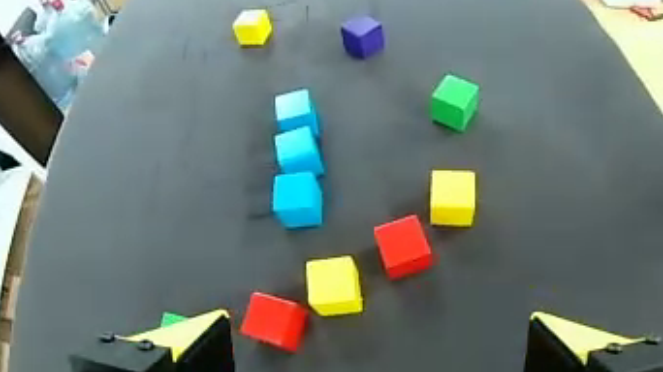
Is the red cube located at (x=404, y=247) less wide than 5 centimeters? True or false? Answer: true
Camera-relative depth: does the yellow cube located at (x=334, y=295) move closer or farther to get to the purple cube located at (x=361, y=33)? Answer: farther
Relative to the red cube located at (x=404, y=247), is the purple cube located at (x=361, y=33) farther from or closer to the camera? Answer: farther
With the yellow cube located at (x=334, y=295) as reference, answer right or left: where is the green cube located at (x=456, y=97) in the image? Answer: right
